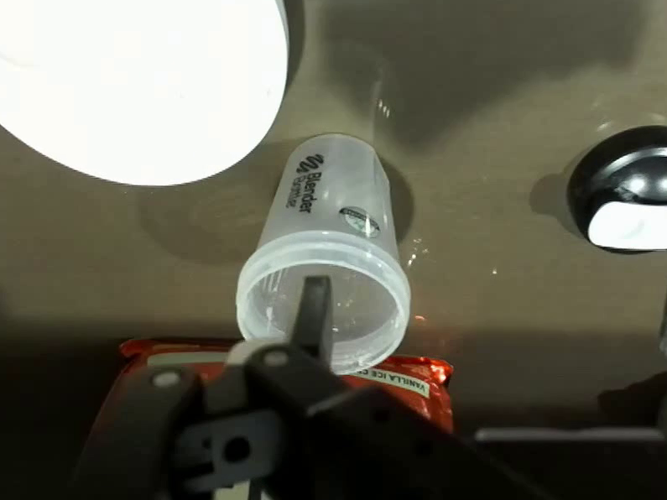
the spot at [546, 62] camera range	14.0in.
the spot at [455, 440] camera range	3.4in.
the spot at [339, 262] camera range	11.6in.
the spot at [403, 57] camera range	14.2in.
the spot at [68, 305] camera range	20.7in.
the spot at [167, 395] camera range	4.2in.
